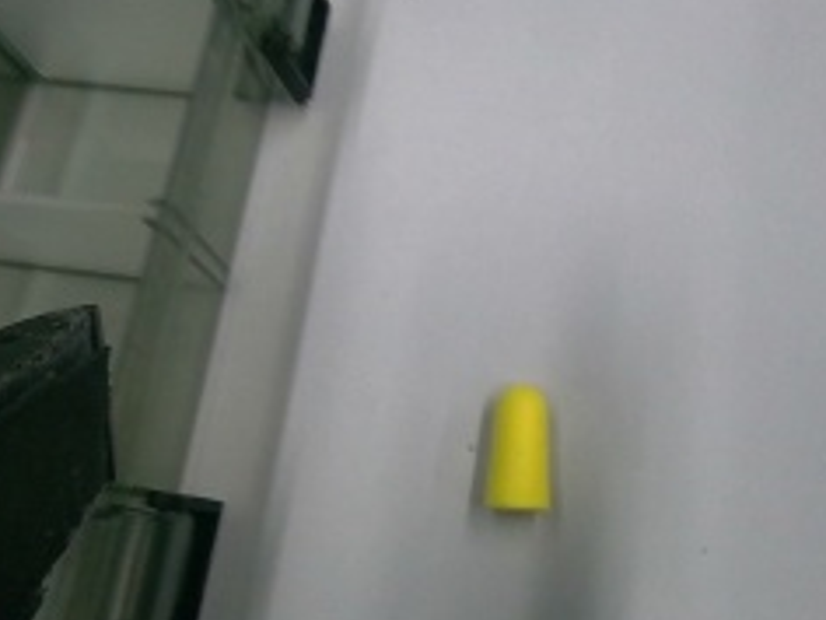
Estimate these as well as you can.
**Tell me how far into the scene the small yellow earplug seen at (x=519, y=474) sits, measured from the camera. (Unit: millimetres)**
Relative to the camera, the small yellow earplug seen at (x=519, y=474) sits at a depth of 144 millimetres.

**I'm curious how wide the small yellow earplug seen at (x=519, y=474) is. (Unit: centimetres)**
A gripper closing on the small yellow earplug seen at (x=519, y=474) needs an opening of about 1.1 centimetres.

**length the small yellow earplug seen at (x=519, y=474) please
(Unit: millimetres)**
Along its longest axis, the small yellow earplug seen at (x=519, y=474) measures 24 millimetres.

